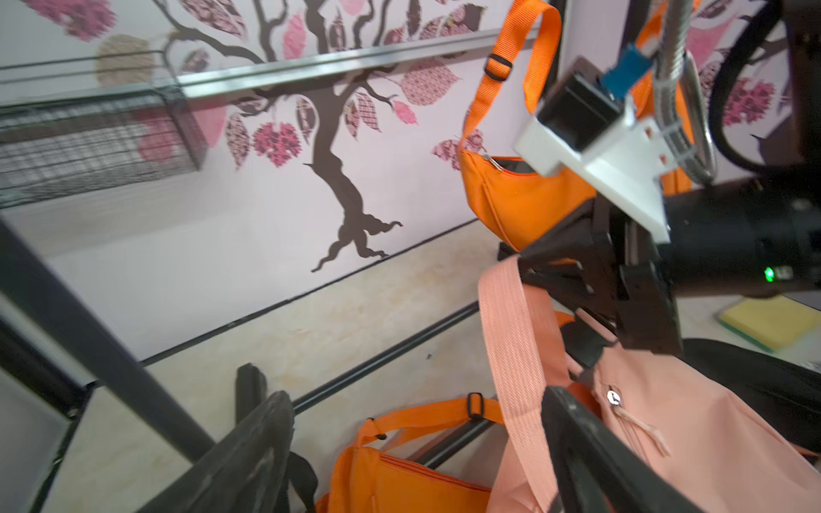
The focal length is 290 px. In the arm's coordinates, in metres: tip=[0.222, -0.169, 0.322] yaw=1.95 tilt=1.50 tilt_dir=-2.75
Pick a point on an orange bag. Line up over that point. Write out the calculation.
Orange bag: pixel (400, 484)
Where the gripper would land: below the picture
Offset right in the picture ≈ -0.050 m
Offset up in the picture ≈ 0.083 m
Picture right, in the arm's axes = (cos(yaw), sin(yaw)) = (cos(1.95), sin(1.95)) = (-0.370, 0.929)
Picture up, in the arm's axes = (-sin(yaw), cos(yaw)) = (-0.929, -0.370)
Move = offset right × picture right + offset up × picture up = -0.050 × (-0.370, 0.929) + 0.083 × (-0.929, -0.370) = (-0.059, -0.077) m
New position = tip + move = (0.222, -0.169) + (-0.059, -0.077) = (0.163, -0.246) m
Length of the move = √((-0.059)² + (-0.077)²) = 0.097 m
Lined up before the move (within 0.02 m)? 0.097 ≥ 0.02, so no
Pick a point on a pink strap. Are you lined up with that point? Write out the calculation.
Pink strap: pixel (516, 355)
Where the gripper would land: below the picture
Offset right in the picture ≈ 0.065 m
Offset up in the picture ≈ 0.088 m
Picture right, in the arm's axes = (cos(yaw), sin(yaw)) = (cos(1.95), sin(1.95)) = (-0.370, 0.929)
Picture up, in the arm's axes = (-sin(yaw), cos(yaw)) = (-0.929, -0.370)
Move = offset right × picture right + offset up × picture up = 0.065 × (-0.370, 0.929) + 0.088 × (-0.929, -0.370) = (-0.106, 0.028) m
New position = tip + move = (0.222, -0.169) + (-0.106, 0.028) = (0.116, -0.141) m
Length of the move = √((-0.106)² + 0.028²) = 0.110 m
Lined up (within 0.02 m)? 0.110 ≥ 0.02, so no
